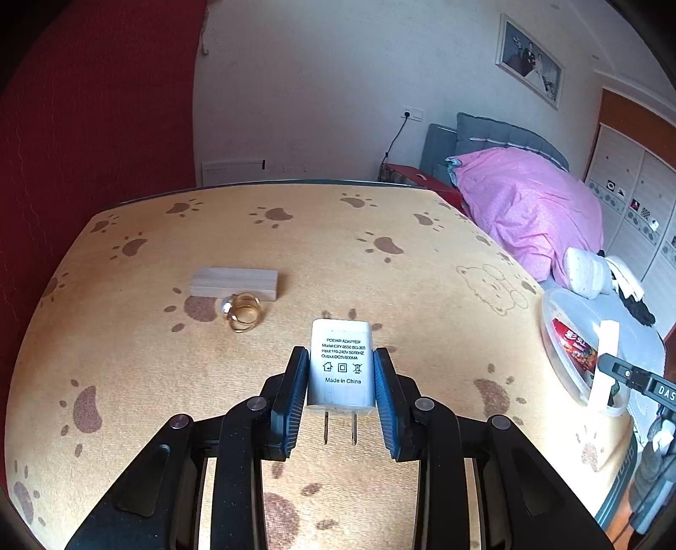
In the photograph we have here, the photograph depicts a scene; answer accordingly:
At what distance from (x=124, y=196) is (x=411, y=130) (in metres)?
1.707

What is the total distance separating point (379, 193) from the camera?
1.635ft

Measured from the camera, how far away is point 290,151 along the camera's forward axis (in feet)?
4.696

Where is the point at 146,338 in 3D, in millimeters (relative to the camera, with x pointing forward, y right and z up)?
(186, -173, -45)

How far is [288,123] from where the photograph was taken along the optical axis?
4.304 feet

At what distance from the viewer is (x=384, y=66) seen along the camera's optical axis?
3.840 feet

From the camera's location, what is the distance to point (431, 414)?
71 millimetres

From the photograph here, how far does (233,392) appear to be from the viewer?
172 millimetres

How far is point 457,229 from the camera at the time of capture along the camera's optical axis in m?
0.444

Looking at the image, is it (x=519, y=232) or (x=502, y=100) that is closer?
(x=519, y=232)

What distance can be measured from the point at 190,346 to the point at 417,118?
187.7 centimetres

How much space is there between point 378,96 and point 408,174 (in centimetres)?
56.2

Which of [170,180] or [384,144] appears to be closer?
[170,180]

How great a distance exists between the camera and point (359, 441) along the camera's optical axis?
0.526 feet

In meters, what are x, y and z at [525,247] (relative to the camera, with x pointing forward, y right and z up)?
(0.991, 0.885, 0.190)

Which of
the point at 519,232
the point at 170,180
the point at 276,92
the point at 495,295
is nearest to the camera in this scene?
the point at 495,295

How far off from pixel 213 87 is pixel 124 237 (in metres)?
1.347
